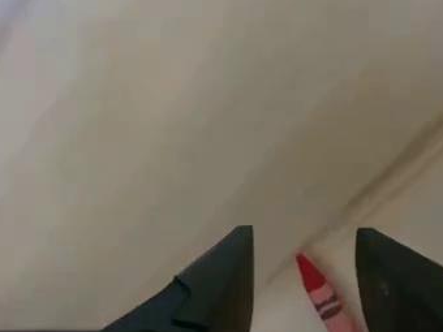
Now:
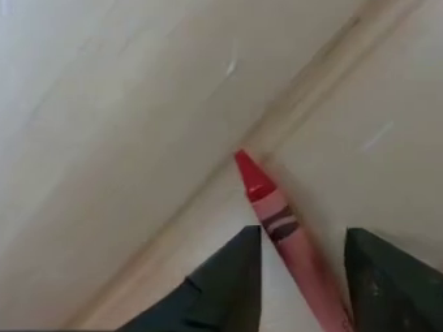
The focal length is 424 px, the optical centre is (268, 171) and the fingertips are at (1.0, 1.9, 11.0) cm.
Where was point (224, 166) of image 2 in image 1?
[286, 266]
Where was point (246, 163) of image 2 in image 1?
[305, 263]
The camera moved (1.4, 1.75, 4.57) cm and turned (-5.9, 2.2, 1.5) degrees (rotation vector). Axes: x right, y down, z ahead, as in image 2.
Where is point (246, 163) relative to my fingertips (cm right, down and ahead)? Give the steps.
Match in image 1: (305, 263)
Lens distortion: small
Corrected for the turn = (305, 263) rotated by (5.9, -2.2, -1.5) degrees = (290, 217)
Disparity in y = 217 - 163 = 54 px
Pixels from centre = 217 - 171 = 46 px
Depth = (focal length * move down - pixels from centre * move ahead) / disparity = (424 * 1.75 - 46 * 4.57) / 54 = (742 - 210.22) / 54 = 531.78 / 54 = 9.8 cm
Right of the camera = (x - centre x) * depth / focal length = (246 - 268) * 9.8 / 424 = -0.5 cm
Down from the camera = (y - centre y) * depth / focal length = (163 - 171) * 9.8 / 424 = -0.2 cm
Offset = (right, down, depth) - fingertips = (-0.5, -0.2, 9.8) - (1.0, 1.9, 11.0) = (-1.5, -2.1, -1.2) cm
Between the fingers? no
